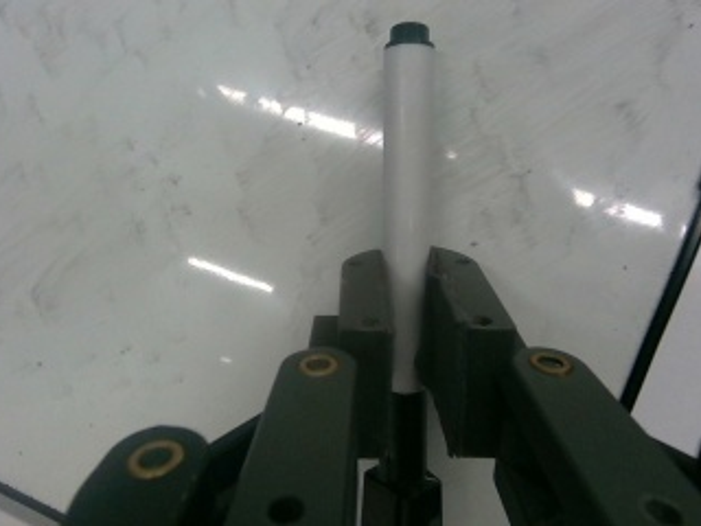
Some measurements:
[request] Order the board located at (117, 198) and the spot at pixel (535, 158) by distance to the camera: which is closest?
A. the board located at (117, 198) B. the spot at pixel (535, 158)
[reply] B
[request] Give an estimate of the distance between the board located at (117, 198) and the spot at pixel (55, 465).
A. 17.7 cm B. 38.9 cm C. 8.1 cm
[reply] C
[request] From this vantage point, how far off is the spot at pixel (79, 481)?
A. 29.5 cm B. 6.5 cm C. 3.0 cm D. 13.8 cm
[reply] D
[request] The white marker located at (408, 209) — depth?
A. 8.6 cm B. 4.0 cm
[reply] A
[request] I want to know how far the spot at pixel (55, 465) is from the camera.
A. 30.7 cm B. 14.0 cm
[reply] B
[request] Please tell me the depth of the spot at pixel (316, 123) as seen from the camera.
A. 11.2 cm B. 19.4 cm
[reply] A
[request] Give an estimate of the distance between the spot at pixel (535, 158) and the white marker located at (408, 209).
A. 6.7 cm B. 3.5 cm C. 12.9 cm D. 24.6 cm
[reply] B
